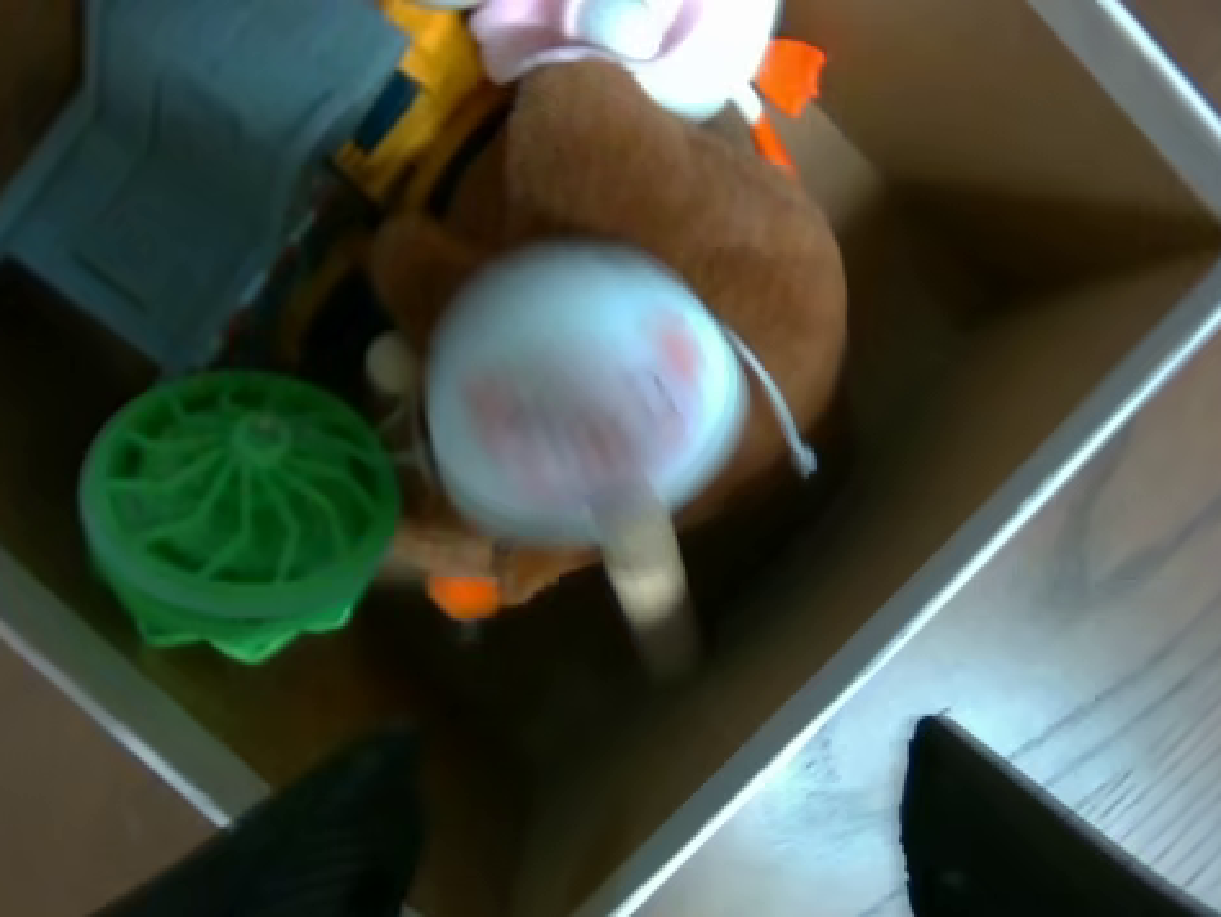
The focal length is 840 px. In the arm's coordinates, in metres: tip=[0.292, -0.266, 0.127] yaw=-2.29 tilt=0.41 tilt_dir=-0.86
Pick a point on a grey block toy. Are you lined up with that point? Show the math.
Grey block toy: pixel (145, 215)
Spot straight below the gripper: (614, 564)
Error right in the image: about -0.089 m
Error up in the image: about 0.075 m
Image right, in the arm's axes = (cos(yaw), sin(yaw)) = (cos(-2.29), sin(-2.29)) = (-0.659, -0.752)
Image up, in the arm's axes = (-sin(yaw), cos(yaw)) = (0.752, -0.659)
Move = error right * image right + error up * image up = -0.089 * (-0.659, -0.752) + 0.075 * (0.752, -0.659) = (0.115, 0.018) m
Target = tip + move = (0.292, -0.266) + (0.115, 0.018) = (0.407, -0.248) m
Distance to move = sqrt(0.115^2 + 0.018^2) = 0.116 m
Lined up (within 0.02 m)? 0.116 >= 0.02, so no
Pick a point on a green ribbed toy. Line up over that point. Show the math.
Green ribbed toy: pixel (238, 475)
Spot straight below the gripper: (614, 564)
Error right in the image: about -0.067 m
Error up in the image: about 0.028 m
Image right, in the arm's axes = (cos(yaw), sin(yaw)) = (cos(-2.29), sin(-2.29)) = (-0.659, -0.752)
Image up, in the arm's axes = (-sin(yaw), cos(yaw)) = (0.752, -0.659)
Move = error right * image right + error up * image up = -0.067 * (-0.659, -0.752) + 0.028 * (0.752, -0.659) = (0.065, 0.032) m
Target = tip + move = (0.292, -0.266) + (0.065, 0.032) = (0.357, -0.234) m
Distance to move = sqrt(0.065^2 + 0.032^2) = 0.072 m
Lined up already (within 0.02 m)? 0.072 >= 0.02, so no
